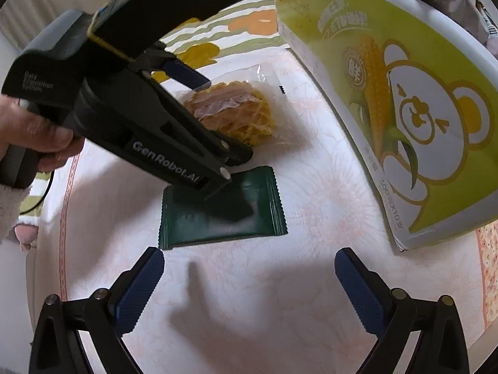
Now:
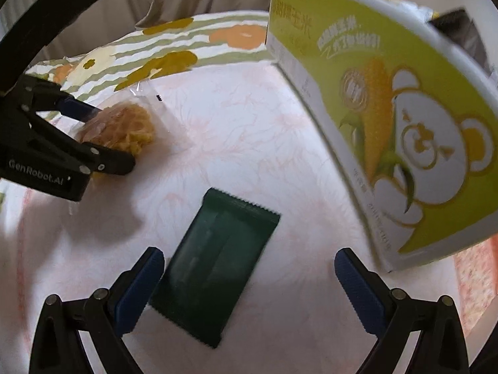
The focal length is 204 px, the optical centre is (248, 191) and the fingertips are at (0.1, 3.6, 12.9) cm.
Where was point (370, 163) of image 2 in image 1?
[377, 141]
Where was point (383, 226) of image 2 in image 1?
[394, 203]
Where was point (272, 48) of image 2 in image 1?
[283, 33]
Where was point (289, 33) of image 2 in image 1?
[293, 19]
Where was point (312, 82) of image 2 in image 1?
[320, 64]
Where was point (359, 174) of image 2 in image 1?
[370, 151]
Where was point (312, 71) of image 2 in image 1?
[318, 54]
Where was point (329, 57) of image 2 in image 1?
[329, 38]
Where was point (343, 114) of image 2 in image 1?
[349, 93]
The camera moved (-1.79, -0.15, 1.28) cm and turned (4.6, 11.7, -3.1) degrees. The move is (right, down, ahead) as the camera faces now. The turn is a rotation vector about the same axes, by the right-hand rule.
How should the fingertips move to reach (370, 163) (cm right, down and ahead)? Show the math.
Match in image 1: (377, 141)
Lens distortion: too large to triangulate
Estimated depth ≈ 11.5 cm
Right of the camera ≈ 8.0 cm
Down from the camera ≈ -1.8 cm
From the fingertips = (right, down, depth) − fingertips = (8.0, -1.8, 11.5) − (0.1, 3.6, 12.9) = (7.9, -5.4, -1.4) cm
Would closing now pinch that exact spot? no
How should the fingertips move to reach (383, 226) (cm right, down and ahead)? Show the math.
Match in image 1: (394, 203)
Lens distortion: significant, but it mostly cancels in the depth
Corrected for the turn = (394, 203) rotated by (-4.6, -11.7, 3.1) degrees = (338, 223)
Parallax in x = 338 − 383 = -45 px
Pixels from centre = 338 − 248 = 90 px
Depth = (focal length × move right − pixels from centre × move ahead) ÷ parallax = (204 × (-1.79) − 90 × 1.28) ÷ (-45) = (-365.16 − 115.2) ÷ (-45) = -480.36 ÷ (-45) = 10.7 cm
Right of the camera ≈ 8.6 cm
Down from the camera ≈ 2.2 cm
From the fingertips = (right, down, depth) − fingertips = (8.6, 2.2, 10.7) − (0.1, 3.6, 12.9) = (8.5, -1.4, -2.2) cm
Would closing now pinch that exact spot? no
